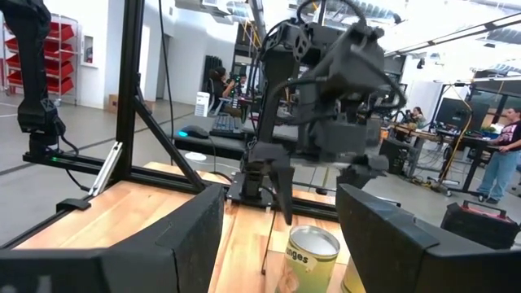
Query: Straight-line distance, gripper fingertips to the upright silver-topped can located at (313, 249)?
A: 148 mm
B: 253 mm
Result: B: 253 mm
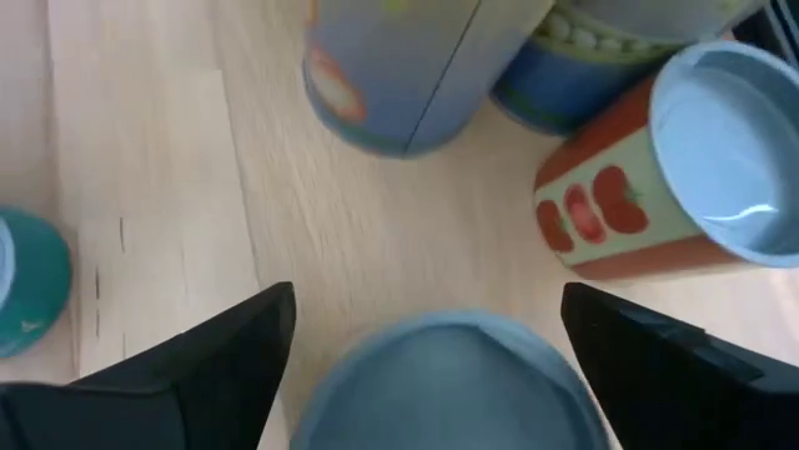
Query: Straight-line distance, gripper fingertips to the tall can located at (400, 69)?
A: 20 mm
B: 59 mm
C: 35 mm
Result: B: 59 mm
